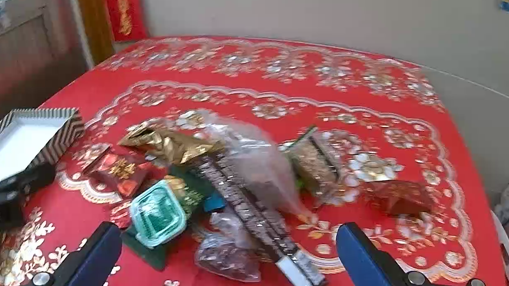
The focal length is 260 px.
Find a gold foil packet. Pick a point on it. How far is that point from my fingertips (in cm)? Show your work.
Where the fingertips would meet: pixel (230, 219), depth ≈ 12.9 cm
Gold foil packet: pixel (177, 147), depth ≈ 23.3 cm
Forward = object depth - fingertip depth = 23.3 - 12.9 = 10.4 cm
Right of the fingertips ≈ -4.8 cm
Down from the fingertips ≈ -3.7 cm
Distance = √(forward² + right² + down²) = √(10.4² + (-4.8)² + (-3.7)²) = 12.0 cm
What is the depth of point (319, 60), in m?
0.522
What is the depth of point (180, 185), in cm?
24.1
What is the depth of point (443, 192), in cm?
22.7
